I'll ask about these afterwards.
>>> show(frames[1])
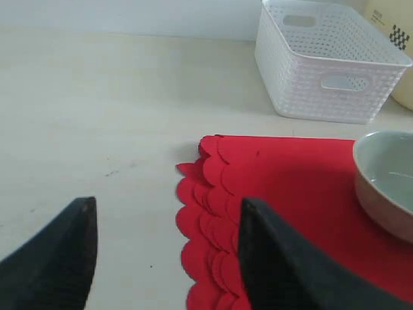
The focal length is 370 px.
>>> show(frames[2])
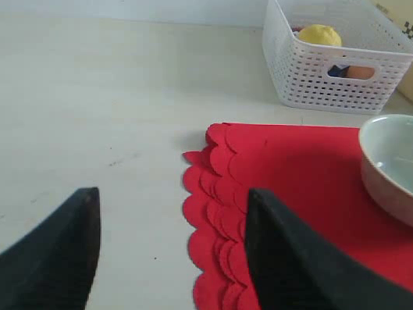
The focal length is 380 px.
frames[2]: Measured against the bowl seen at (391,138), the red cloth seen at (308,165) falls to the left in the image.
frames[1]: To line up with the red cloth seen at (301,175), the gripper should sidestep right.
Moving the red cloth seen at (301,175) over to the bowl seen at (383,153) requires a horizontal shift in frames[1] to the right.
